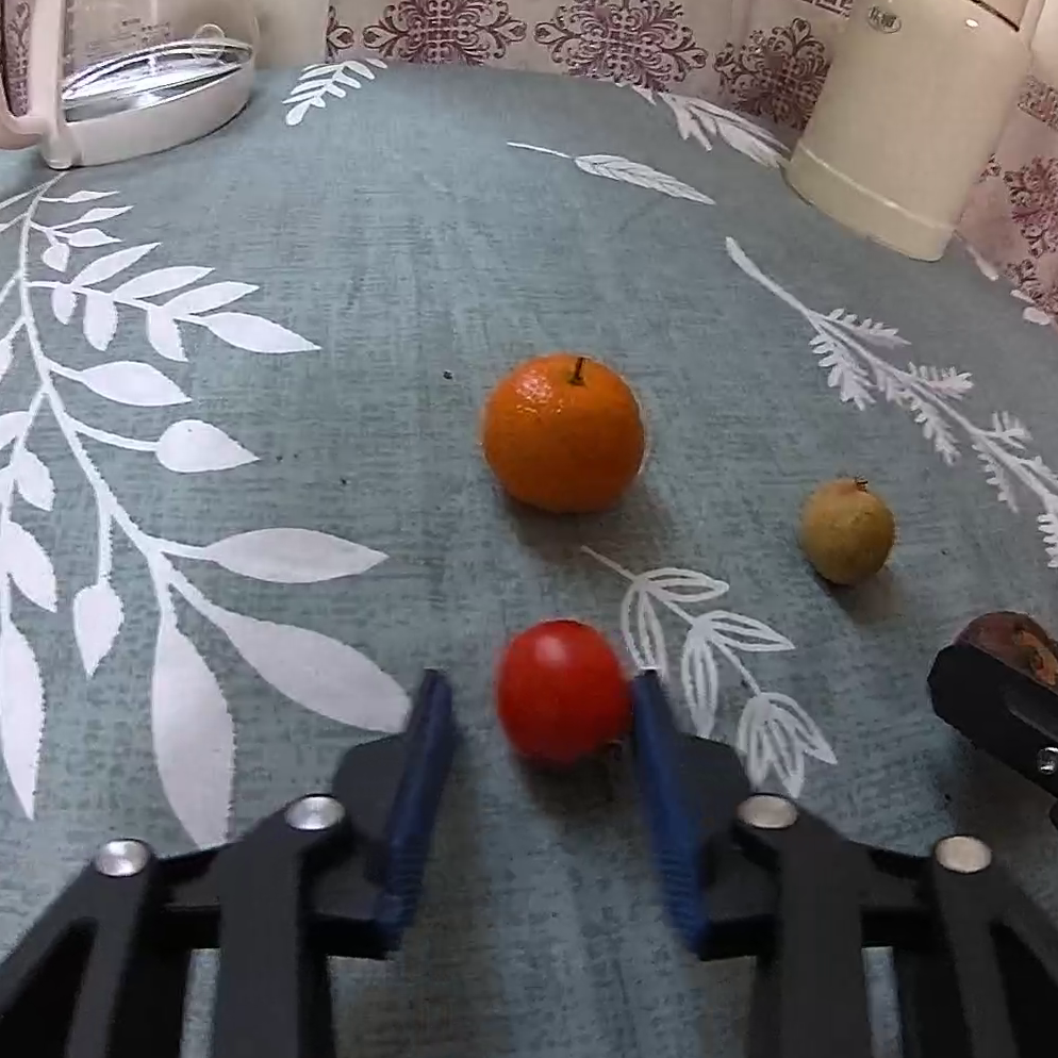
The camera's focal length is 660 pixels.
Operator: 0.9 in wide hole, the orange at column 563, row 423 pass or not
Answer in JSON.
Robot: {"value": false}
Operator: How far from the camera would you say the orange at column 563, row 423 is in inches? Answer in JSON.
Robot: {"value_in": 5.8}
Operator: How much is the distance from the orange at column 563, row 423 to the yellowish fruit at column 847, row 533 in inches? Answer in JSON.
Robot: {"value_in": 3.1}
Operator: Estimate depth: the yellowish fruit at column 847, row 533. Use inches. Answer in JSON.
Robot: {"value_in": 6.1}
